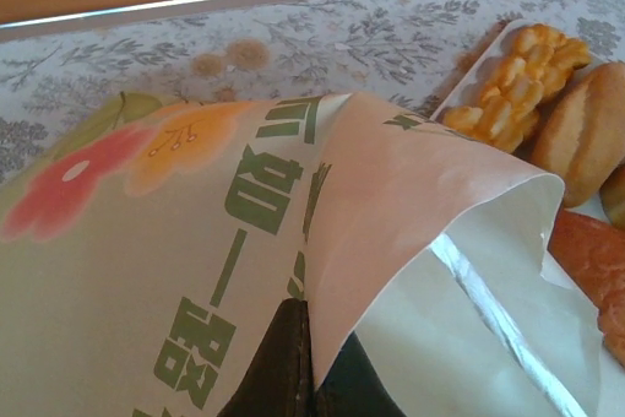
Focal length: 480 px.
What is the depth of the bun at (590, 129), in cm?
38.4
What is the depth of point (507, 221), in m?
0.130
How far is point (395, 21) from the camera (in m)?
0.503
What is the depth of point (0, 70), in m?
0.398
